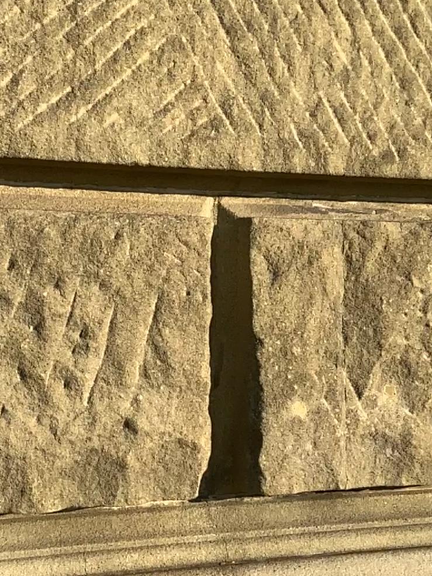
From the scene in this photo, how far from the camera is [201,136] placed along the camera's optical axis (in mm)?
1400

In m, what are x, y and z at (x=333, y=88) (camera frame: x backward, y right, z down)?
(-1.48, 0.18, -0.31)

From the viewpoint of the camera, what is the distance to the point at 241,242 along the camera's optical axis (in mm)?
1464

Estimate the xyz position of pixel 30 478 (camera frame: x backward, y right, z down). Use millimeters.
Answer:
(-1310, -265, 274)

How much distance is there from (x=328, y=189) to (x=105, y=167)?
398 mm

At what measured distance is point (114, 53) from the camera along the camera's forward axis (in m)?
1.34

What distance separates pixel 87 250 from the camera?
4.41 feet

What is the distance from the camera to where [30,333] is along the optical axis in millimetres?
1311

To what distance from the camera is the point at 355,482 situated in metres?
1.52

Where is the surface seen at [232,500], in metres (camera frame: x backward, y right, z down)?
(-1.54, 0.03, 0.35)

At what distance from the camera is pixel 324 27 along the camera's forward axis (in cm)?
148

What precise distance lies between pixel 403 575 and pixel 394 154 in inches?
27.6

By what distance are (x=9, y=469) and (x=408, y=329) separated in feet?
2.25

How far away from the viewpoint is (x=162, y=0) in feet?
4.48

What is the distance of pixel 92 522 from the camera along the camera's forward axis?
1444 millimetres
